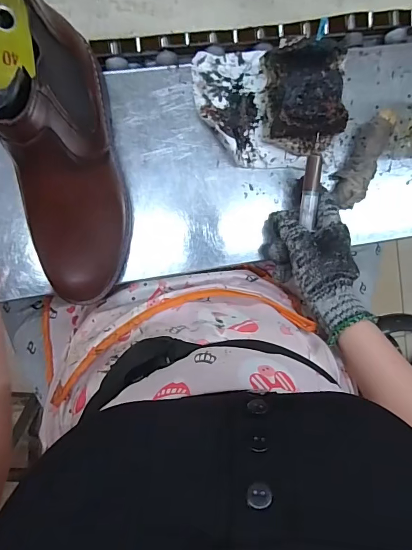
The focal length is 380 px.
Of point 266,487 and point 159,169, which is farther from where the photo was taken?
point 159,169

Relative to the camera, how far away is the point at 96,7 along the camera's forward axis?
0.458 m

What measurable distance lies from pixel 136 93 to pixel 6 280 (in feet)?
0.847

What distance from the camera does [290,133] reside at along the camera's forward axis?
1.298ft

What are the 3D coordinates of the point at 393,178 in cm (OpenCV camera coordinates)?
(23.5, -11.9, 45.9)

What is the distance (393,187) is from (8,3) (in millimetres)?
417

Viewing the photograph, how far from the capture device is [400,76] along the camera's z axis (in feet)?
1.471

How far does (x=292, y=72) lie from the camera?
14.86 inches

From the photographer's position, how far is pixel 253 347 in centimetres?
32.7

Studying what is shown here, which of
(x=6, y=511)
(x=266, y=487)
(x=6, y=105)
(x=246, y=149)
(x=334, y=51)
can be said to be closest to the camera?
(x=266, y=487)

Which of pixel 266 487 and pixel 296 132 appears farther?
pixel 296 132

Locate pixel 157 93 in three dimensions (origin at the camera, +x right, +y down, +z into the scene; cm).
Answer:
(-5.1, -19.9, 44.3)

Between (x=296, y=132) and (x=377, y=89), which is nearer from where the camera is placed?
(x=296, y=132)

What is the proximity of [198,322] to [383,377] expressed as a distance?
0.184 m

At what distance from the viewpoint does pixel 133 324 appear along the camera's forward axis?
384mm

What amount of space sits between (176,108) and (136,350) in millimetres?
278

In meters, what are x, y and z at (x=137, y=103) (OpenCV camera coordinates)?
(-0.073, -0.188, 0.443)

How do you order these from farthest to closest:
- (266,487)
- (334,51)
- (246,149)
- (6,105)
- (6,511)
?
1. (246,149)
2. (334,51)
3. (6,105)
4. (6,511)
5. (266,487)

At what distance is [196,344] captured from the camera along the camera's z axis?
327mm

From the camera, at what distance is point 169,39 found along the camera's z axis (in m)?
0.470

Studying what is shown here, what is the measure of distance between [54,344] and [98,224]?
6.61 inches

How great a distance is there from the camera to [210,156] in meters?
0.451

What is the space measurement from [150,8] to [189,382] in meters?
0.426
